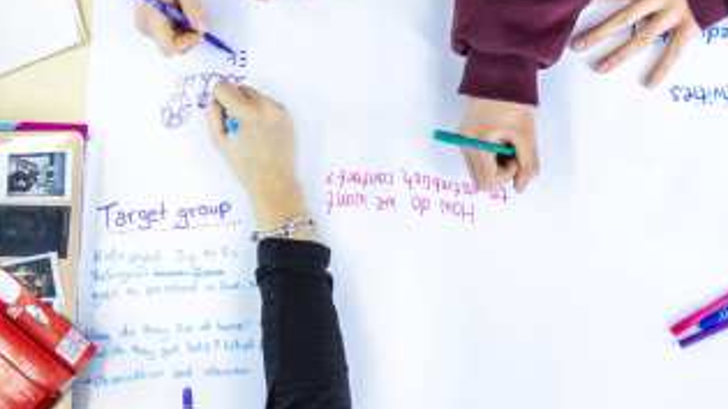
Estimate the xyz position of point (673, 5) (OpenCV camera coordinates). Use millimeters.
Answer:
(264, -170, 971)

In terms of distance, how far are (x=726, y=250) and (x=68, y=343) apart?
0.56 meters

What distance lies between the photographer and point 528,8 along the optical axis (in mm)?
954

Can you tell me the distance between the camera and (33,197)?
102cm

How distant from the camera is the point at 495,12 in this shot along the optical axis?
95 cm

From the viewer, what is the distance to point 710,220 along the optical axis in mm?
966

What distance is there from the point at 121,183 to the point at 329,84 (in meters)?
0.21

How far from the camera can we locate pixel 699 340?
95 cm

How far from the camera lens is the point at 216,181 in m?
1.01

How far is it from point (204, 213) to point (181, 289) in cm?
7

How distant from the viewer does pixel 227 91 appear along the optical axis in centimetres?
98

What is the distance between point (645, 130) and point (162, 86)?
1.41ft

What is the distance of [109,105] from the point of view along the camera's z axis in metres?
1.03

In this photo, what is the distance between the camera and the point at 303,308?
0.92 m

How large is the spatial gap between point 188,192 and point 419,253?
0.70ft

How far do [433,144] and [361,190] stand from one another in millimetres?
75

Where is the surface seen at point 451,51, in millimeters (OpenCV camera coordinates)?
(78, -136, 1011)

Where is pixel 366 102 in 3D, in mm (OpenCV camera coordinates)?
(2, -90, 1003)
